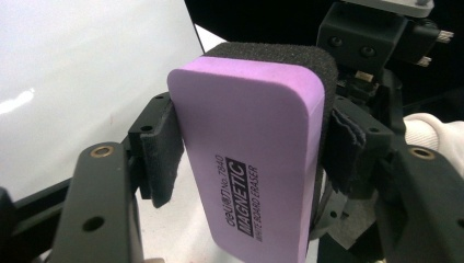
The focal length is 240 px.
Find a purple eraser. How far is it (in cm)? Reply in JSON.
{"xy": [248, 103], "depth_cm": 7.6}
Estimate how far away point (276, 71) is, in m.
0.073
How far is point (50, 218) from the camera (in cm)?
6.6
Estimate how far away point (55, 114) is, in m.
0.159
